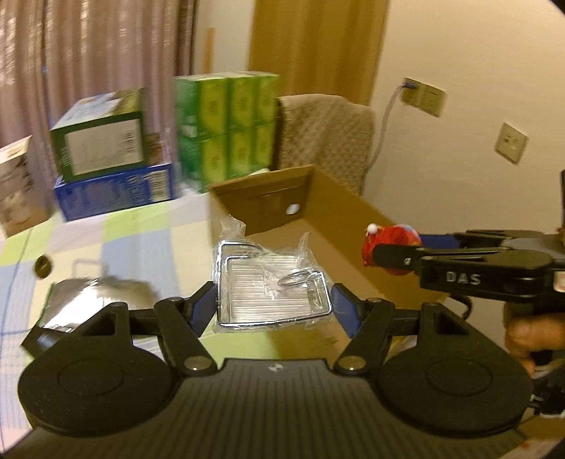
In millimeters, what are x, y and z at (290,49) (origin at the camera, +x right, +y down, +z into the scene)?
(41, -483, 619)

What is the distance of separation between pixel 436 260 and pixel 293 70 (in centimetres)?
69.2

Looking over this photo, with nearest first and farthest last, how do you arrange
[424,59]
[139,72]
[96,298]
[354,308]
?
[354,308], [96,298], [424,59], [139,72]

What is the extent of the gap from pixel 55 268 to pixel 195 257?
0.275 m

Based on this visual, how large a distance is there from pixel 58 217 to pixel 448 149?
1050 millimetres

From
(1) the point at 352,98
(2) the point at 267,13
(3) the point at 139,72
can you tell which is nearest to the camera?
(2) the point at 267,13

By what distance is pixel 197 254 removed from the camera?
0.436 m

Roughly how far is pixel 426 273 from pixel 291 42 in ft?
2.294

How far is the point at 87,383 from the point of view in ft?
0.138

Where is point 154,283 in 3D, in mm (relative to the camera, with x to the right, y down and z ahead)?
(-189, 95, 375)

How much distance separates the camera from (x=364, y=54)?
2.370 feet

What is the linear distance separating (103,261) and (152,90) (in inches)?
44.74

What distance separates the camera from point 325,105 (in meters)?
0.743

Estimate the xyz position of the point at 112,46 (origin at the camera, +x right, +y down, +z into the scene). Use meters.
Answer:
(-0.823, -0.892, 0.911)

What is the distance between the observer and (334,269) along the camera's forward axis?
0.444 m

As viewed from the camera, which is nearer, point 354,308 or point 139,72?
point 354,308

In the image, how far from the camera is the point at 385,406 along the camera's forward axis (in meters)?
0.044

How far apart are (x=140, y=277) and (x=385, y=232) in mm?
362

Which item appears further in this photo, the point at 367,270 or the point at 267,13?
the point at 267,13

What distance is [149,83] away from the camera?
1.125 metres

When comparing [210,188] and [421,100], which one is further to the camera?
[421,100]

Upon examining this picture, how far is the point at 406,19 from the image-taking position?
1.941 ft

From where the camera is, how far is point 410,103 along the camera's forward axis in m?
0.711
